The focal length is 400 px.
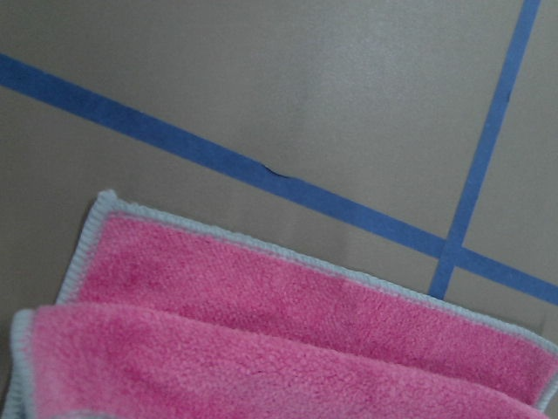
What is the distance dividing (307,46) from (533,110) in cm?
12.6

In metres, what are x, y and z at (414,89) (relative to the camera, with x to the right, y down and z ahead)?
(0.063, -0.056, 0.187)

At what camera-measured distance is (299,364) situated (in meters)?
0.167

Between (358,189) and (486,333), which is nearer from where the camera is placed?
(358,189)

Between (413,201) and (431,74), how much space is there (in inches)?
2.35

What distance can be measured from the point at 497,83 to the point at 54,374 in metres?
0.226

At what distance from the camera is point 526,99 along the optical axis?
20.6cm

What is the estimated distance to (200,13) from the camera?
0.158m

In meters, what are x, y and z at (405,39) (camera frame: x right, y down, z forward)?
(0.058, -0.078, 0.184)

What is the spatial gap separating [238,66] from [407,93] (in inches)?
3.11

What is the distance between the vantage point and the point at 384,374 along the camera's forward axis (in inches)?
6.96

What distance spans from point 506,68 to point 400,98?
0.207 feet

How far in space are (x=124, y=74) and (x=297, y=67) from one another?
0.227 feet

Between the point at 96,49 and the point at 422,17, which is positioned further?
the point at 422,17

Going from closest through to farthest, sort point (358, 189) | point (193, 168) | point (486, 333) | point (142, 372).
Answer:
point (142, 372) < point (193, 168) < point (358, 189) < point (486, 333)

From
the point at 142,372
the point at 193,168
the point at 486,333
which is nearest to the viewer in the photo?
the point at 142,372

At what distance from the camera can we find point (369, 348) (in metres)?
0.185

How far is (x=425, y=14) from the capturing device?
0.611 feet

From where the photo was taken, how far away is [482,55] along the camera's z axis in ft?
0.645

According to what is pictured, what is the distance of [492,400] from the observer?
7.53 inches

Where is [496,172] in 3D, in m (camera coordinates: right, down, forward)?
(0.109, -0.020, 0.203)

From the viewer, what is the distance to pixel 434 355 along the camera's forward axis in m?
0.194
